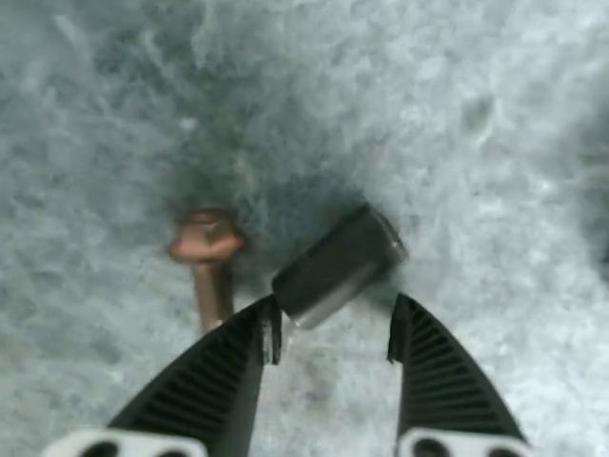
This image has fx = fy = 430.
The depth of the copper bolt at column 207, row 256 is 12 centimetres.
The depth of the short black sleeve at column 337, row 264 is 11 centimetres.
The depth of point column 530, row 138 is 11 centimetres.
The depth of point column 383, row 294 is 12 centimetres.
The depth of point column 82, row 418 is 14 centimetres.
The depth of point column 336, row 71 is 11 centimetres.
